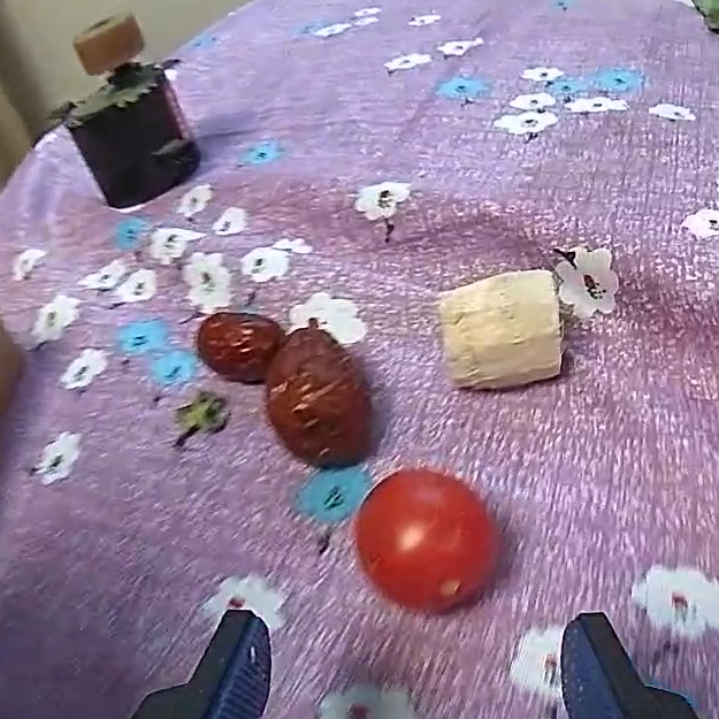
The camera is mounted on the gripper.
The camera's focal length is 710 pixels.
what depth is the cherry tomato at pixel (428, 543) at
About 14.1 cm.

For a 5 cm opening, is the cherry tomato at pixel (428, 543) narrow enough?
Yes.

